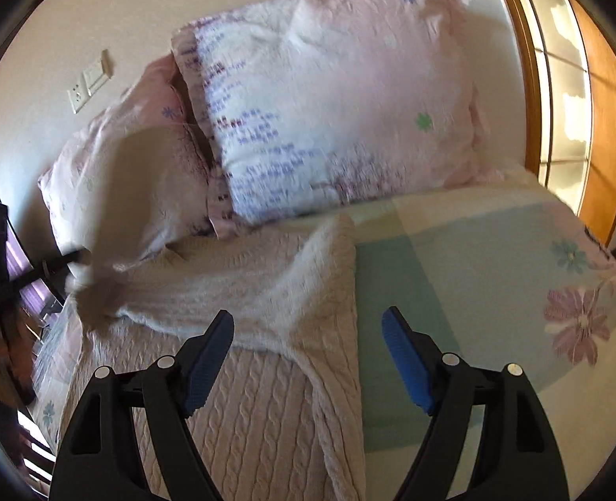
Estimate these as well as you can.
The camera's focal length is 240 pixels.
Input: Does the bed sheet at [446, 268] sit beyond the 10 centimetres mark from the camera? Return a boolean.
Output: True
